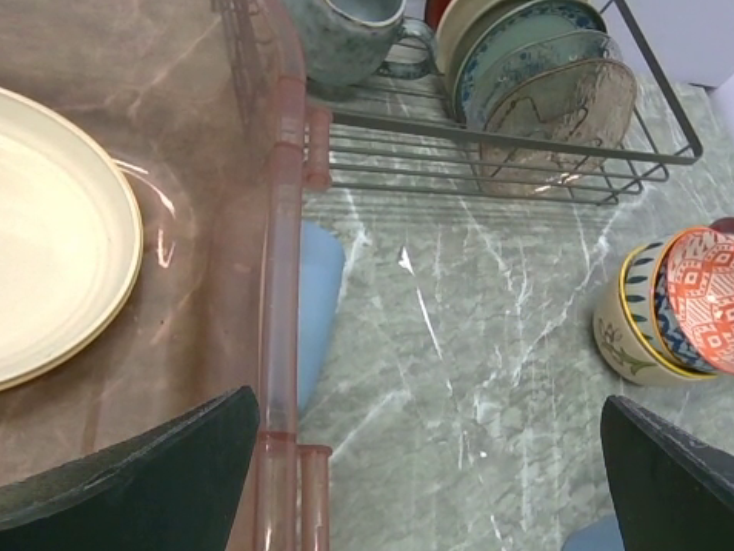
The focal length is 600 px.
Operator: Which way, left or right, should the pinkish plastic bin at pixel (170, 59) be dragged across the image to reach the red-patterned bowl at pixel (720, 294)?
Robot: Right
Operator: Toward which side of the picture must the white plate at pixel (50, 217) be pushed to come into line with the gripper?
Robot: Right
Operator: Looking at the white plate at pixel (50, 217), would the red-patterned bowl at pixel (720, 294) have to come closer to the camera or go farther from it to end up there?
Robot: Closer
